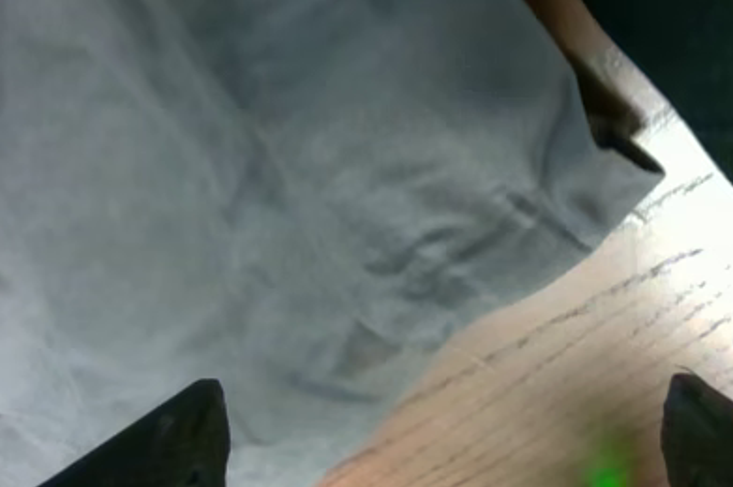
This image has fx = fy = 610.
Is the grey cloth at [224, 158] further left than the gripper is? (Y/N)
Y
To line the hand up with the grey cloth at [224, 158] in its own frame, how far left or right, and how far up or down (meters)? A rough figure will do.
0.05 left / 0.02 up
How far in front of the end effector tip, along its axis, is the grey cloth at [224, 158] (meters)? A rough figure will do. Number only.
0.06
